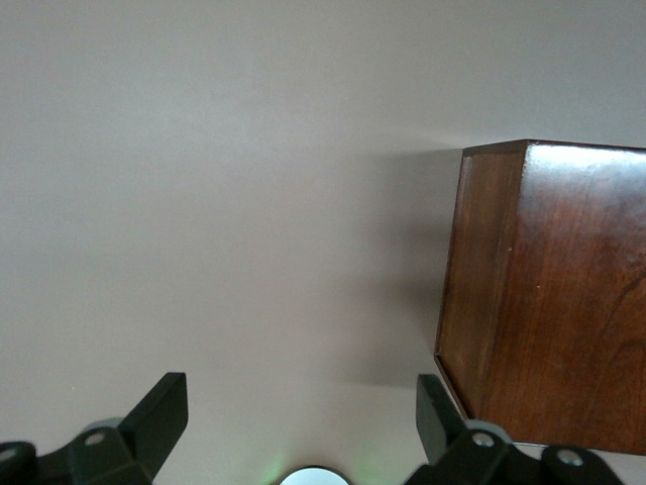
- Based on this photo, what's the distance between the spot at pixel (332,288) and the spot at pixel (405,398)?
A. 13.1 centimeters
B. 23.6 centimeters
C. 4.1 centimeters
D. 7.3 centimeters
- B
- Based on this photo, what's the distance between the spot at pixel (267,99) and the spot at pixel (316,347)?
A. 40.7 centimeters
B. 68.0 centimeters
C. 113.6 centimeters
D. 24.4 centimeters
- A
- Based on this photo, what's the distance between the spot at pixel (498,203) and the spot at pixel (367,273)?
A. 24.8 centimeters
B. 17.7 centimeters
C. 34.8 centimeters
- A
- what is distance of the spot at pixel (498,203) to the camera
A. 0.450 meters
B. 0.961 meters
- A
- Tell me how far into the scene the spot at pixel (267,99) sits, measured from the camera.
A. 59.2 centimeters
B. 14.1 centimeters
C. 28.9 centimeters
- A
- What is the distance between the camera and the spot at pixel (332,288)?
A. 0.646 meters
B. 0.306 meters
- A
